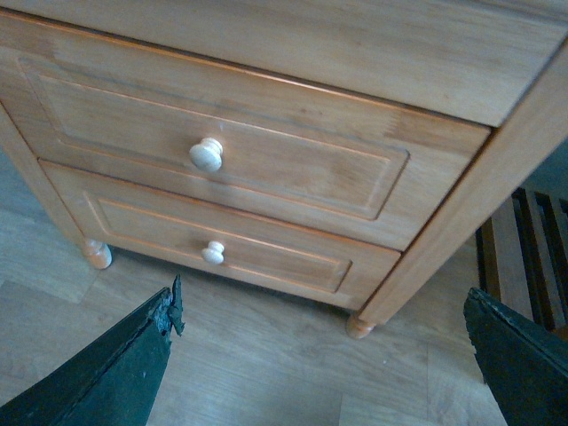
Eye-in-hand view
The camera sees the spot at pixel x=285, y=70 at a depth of 21.4 cm.
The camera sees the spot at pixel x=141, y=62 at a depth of 23.4 cm.
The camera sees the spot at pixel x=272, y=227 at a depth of 34.7 cm.
